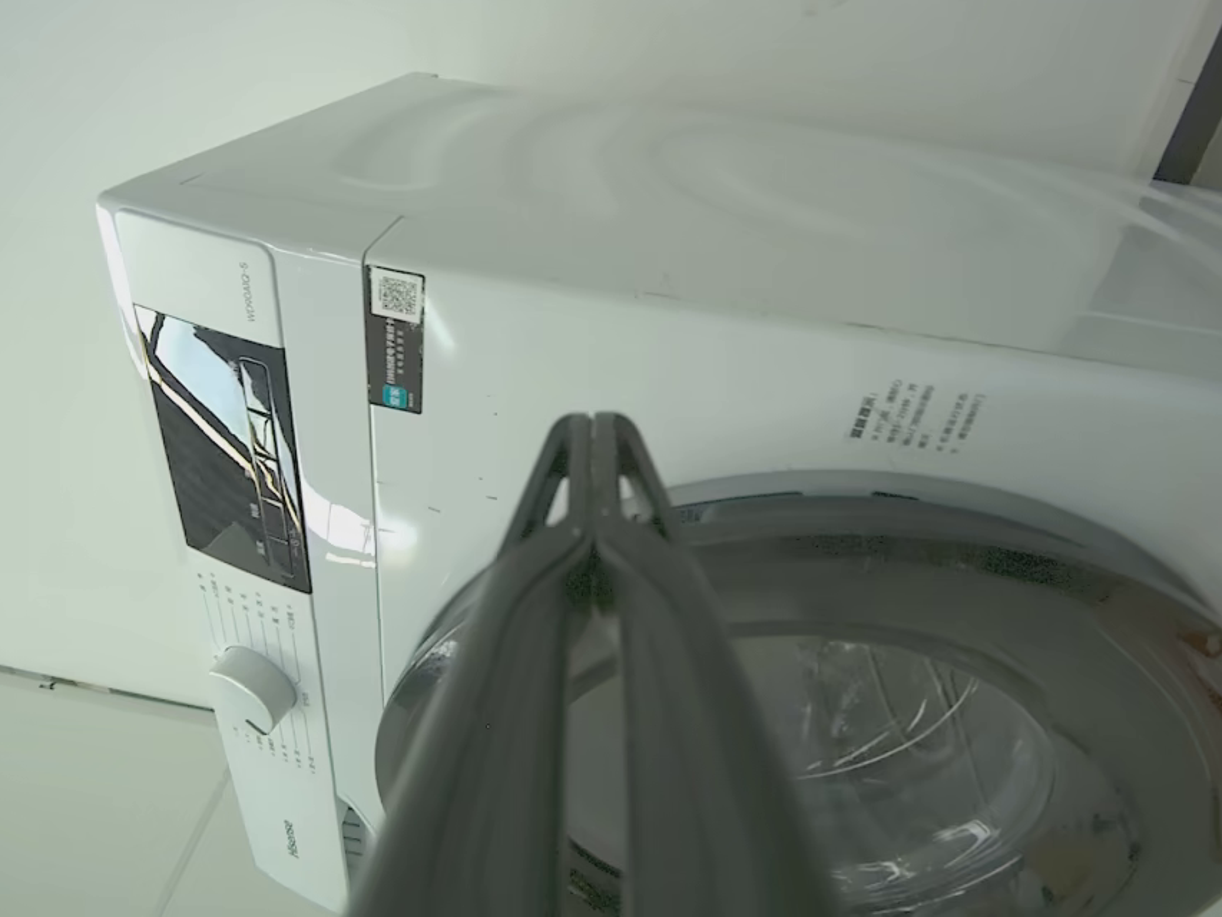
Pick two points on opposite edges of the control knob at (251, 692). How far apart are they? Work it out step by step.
Physical size ≈ 5.6 cm
Edges: (215, 660), (280, 718)
Size in the image = sqrt((280 - 215)^2 + (718 - 660)^2) = 87 px
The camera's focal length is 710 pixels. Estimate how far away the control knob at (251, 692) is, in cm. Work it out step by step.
Distance = focal length * physical size / size in the image = 710 * 5.6 / 87 = 45.7 cm
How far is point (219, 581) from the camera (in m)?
0.42
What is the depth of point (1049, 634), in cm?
29.5
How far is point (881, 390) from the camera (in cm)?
28.7
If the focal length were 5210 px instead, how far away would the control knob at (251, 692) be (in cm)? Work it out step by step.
Distance = focal length * physical size / size in the image = 5210 * 5.6 / 87 = 335.4 cm
